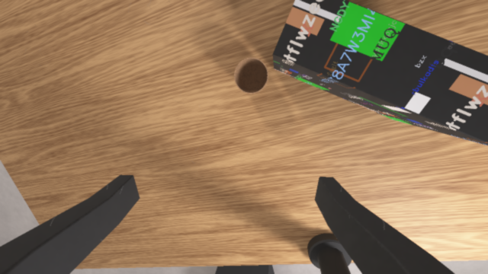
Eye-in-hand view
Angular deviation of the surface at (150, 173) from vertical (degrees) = 90
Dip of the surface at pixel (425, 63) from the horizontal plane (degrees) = 0
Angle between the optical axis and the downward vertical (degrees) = 19
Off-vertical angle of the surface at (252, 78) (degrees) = 90
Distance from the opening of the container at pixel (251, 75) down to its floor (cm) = 4.8
